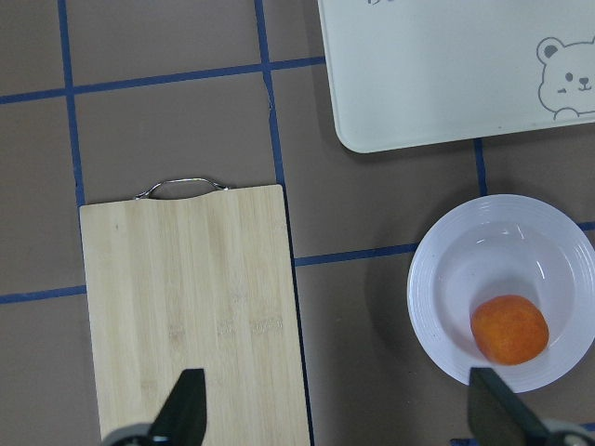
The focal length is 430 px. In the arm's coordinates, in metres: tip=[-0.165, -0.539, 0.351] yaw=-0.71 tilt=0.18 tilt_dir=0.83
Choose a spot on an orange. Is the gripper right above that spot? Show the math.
Orange: pixel (509, 327)
Where the gripper would land: (312, 291)
Error right in the image ≈ 0.203 m
Error up in the image ≈ -0.035 m
Image right, in the arm's axes = (cos(yaw), sin(yaw)) = (cos(-0.71), sin(-0.71)) = (0.758, -0.652)
Image up, in the arm's axes = (-sin(yaw), cos(yaw)) = (0.652, 0.758)
Move = error right · image right + error up · image up = 0.203 · (0.758, -0.652) + (-0.035) · (0.652, 0.758) = (0.131, -0.159) m
Goal = tip + move = (-0.165, -0.539) + (0.131, -0.159) = (-0.034, -0.698) m
Length of the move = √(0.131² + (-0.159)²) = 0.206 m
Lined up (within 0.02 m)? 0.206 ≥ 0.02, so no
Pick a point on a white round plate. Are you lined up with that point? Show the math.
White round plate: pixel (498, 245)
Where the gripper would land: (312, 291)
Error right in the image ≈ 0.219 m
Error up in the image ≈ 0.050 m
Image right, in the arm's axes = (cos(yaw), sin(yaw)) = (cos(-0.71), sin(-0.71)) = (0.758, -0.652)
Image up, in the arm's axes = (-sin(yaw), cos(yaw)) = (0.652, 0.758)
Move = error right · image right + error up · image up = 0.219 · (0.758, -0.652) + 0.050 · (0.652, 0.758) = (0.199, -0.105) m
Goal = tip + move = (-0.165, -0.539) + (0.199, -0.105) = (0.034, -0.644) m
Length of the move = √(0.199² + (-0.105)²) = 0.225 m
Lined up (within 0.02 m)? 0.225 ≥ 0.02, so no
